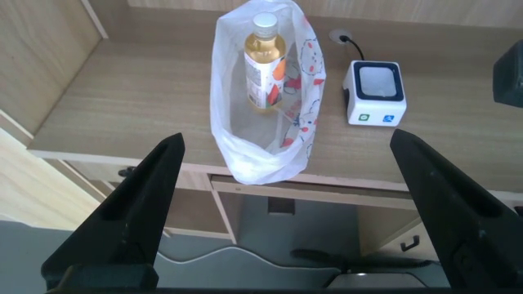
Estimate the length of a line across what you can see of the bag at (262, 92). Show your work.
Real size ≈ 17.9 cm
Endpoints: (211, 92), (322, 92)
Apparent size = 322 - 211 = 111 px
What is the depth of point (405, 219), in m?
0.69
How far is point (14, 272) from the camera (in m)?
1.03
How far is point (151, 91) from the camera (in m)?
0.54
